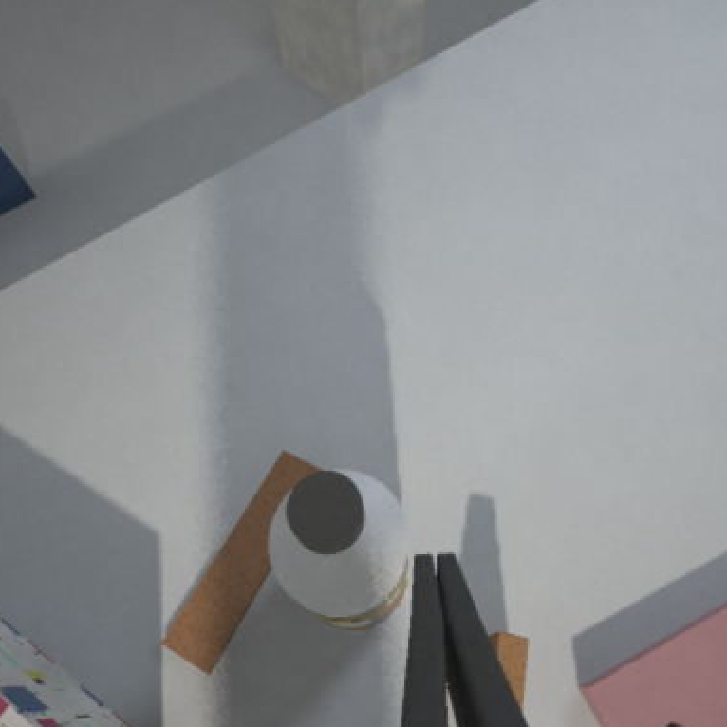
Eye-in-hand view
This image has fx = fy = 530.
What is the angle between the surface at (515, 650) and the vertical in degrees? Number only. 89
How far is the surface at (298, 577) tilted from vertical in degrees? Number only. 32
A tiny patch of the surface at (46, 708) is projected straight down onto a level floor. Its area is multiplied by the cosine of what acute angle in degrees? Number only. 90
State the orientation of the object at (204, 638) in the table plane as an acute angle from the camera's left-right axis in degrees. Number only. 62
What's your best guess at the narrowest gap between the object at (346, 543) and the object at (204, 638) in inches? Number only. 0.7
